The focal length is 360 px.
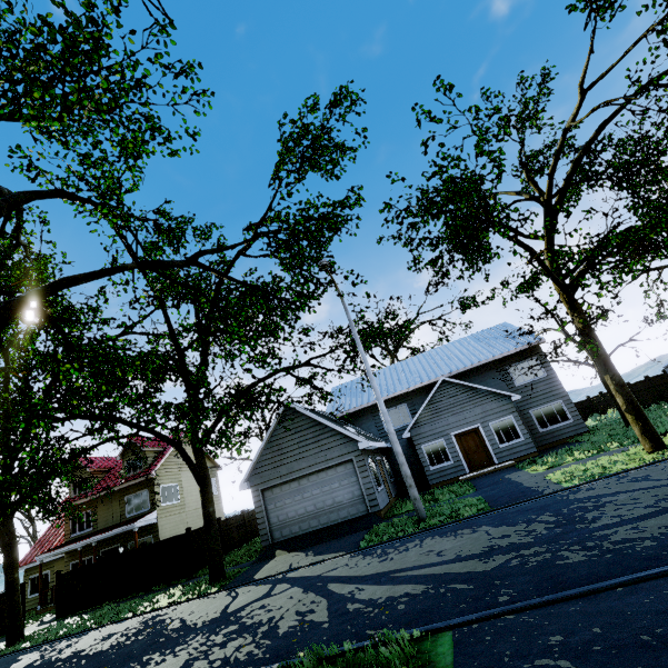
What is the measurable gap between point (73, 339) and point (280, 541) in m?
12.4

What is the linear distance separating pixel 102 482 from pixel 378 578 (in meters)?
26.8

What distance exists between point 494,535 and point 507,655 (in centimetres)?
527

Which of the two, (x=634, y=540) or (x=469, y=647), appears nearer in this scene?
(x=469, y=647)

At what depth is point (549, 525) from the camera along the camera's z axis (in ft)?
26.0

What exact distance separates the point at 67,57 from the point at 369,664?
1420 centimetres

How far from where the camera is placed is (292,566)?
12790 millimetres

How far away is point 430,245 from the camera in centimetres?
1552

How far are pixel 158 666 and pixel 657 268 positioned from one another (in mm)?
29748

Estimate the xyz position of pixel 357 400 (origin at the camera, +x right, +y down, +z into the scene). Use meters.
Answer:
(1.69, 4.89, 26.32)

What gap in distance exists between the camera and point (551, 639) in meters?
3.88

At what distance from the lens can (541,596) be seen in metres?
5.05

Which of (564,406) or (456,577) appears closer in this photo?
(456,577)

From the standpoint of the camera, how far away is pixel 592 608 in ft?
14.0

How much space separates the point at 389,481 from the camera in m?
21.2

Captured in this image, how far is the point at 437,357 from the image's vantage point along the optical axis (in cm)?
2798

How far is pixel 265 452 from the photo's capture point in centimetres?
1836

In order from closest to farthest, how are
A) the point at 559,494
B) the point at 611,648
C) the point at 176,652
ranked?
the point at 611,648 → the point at 176,652 → the point at 559,494

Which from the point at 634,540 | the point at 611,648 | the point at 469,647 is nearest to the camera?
the point at 611,648

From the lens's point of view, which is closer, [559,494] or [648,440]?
[559,494]

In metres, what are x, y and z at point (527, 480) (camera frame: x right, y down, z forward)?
(7.32, 5.56, 13.74)

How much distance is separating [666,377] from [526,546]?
22534mm

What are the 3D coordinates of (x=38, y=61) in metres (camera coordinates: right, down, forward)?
(-7.16, -6.59, 8.35)
